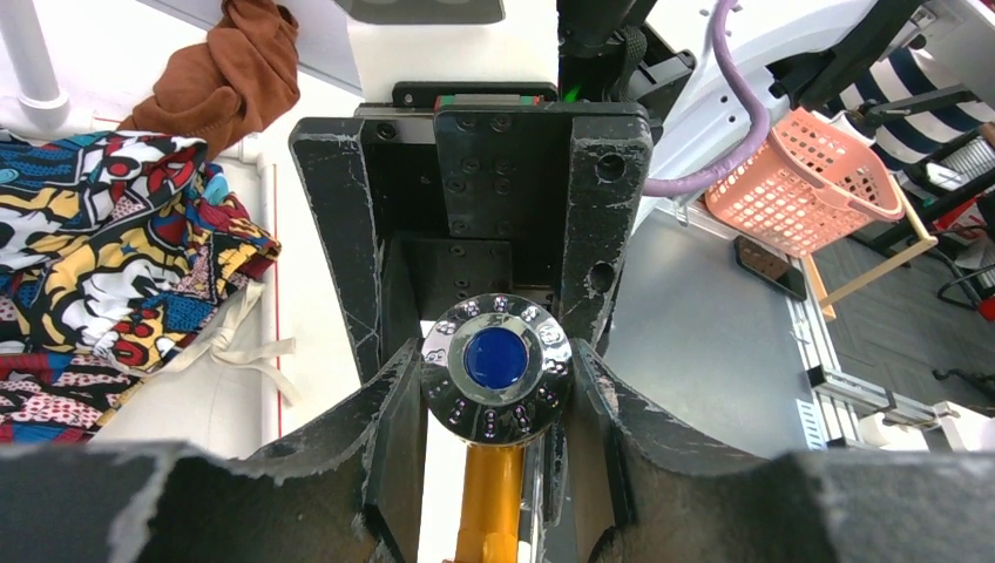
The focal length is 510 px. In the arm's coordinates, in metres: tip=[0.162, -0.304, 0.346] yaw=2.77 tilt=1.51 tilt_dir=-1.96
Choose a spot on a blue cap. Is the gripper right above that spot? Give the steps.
Blue cap: at (495, 358)
Where the gripper would land: (345, 536)
Error right in the picture: about -0.010 m (measured in the arm's xy plane; from this camera angle, the point appears right of the landing spot)
Error up in the picture: about -0.017 m (measured in the arm's xy plane; from this camera angle, the point appears above the landing spot)
Picture right, in the arm's axes = (cos(yaw), sin(yaw)) = (cos(2.77), sin(2.77)) = (-0.932, 0.363)
Picture up, in the arm's axes = (-sin(yaw), cos(yaw)) = (-0.363, -0.932)
Move = error right * picture right + error up * picture up = -0.010 * (-0.932, 0.363) + (-0.017) * (-0.363, -0.932) = (0.015, 0.012) m
New position = tip + move = (0.162, -0.304) + (0.015, 0.012) = (0.177, -0.292) m
Distance to move = sqrt(0.015^2 + 0.012^2) = 0.019 m
Lined up (within 0.02 m)? 0.019 < 0.02, so yes
